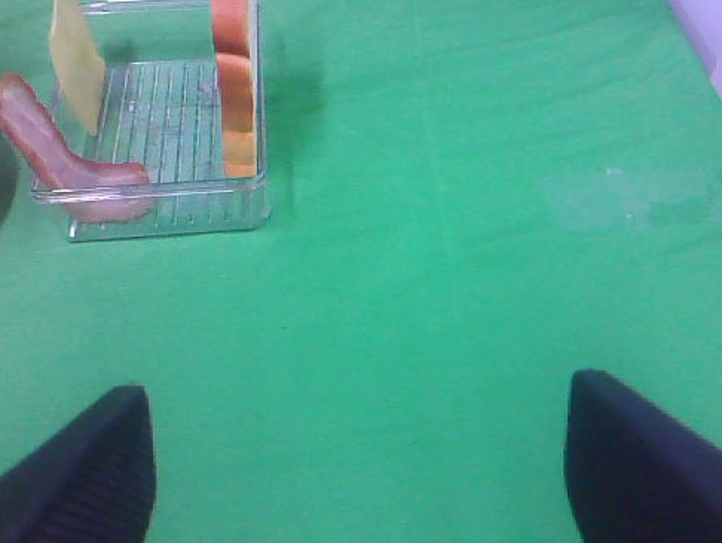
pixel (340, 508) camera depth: 359 mm.
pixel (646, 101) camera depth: 539 mm.
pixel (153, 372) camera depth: 400 mm.
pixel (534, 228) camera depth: 466 mm.
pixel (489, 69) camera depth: 560 mm.
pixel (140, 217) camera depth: 459 mm.
